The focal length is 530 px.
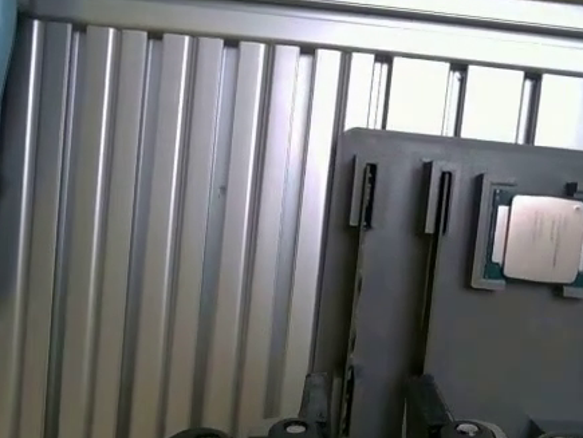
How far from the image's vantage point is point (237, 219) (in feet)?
0.928

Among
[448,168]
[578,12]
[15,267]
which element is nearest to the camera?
[448,168]

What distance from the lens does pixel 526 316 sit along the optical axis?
0.267m

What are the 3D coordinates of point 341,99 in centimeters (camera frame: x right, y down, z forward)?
(2.6, -6.3, 28.0)

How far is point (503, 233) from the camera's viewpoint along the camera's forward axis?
0.255 m

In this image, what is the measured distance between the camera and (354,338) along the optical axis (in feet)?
0.886

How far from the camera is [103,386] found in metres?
0.288

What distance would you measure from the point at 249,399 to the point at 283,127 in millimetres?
147

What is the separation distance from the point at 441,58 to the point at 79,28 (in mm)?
191

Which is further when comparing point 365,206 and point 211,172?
point 211,172

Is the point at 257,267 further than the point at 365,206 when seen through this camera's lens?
Yes

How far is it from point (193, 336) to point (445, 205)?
0.489 feet

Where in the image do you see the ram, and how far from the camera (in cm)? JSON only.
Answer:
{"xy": [354, 299], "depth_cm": 26.4}

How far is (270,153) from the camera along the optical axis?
0.922ft

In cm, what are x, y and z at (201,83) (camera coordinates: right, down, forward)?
(-4.7, -7.1, 28.2)

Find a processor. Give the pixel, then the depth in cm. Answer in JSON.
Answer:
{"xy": [542, 239], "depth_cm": 25.3}

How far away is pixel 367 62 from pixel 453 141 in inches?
2.40

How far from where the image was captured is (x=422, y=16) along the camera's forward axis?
10.82 inches

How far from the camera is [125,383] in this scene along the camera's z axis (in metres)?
0.290
